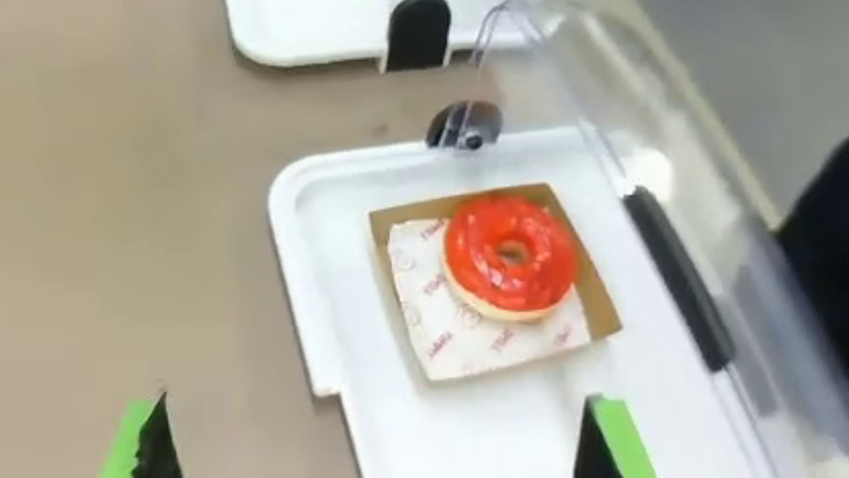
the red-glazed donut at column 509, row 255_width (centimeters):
9.2
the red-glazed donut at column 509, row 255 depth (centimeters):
49.9
